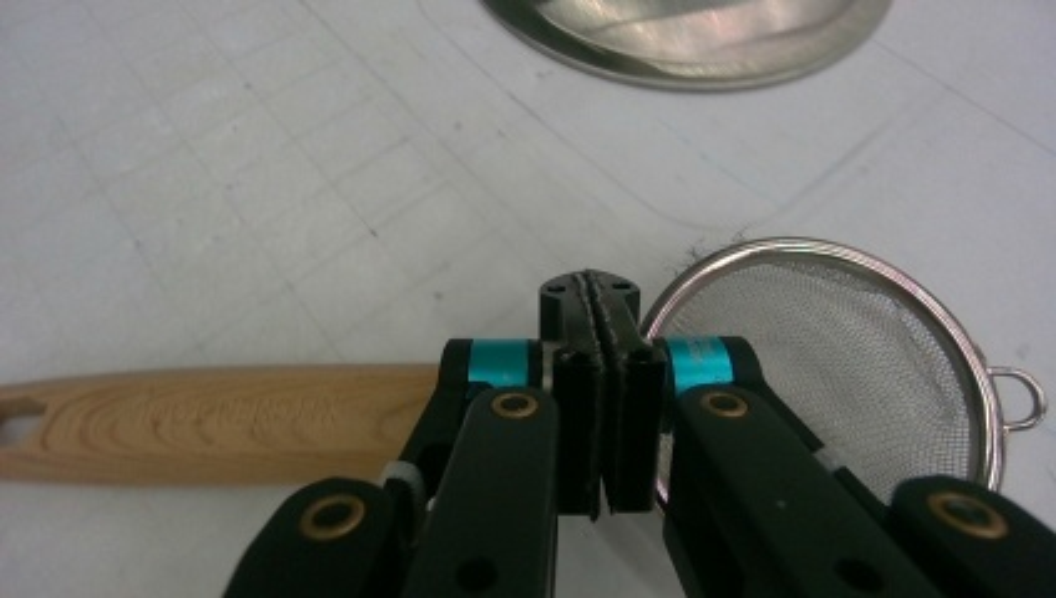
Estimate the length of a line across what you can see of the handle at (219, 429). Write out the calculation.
Real size ≈ 2.3 cm
Edges: (219, 370), (219, 482)
Apparent size = 482 - 370 = 112 px
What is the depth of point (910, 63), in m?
0.162
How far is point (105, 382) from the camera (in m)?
0.114
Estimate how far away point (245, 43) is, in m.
0.166
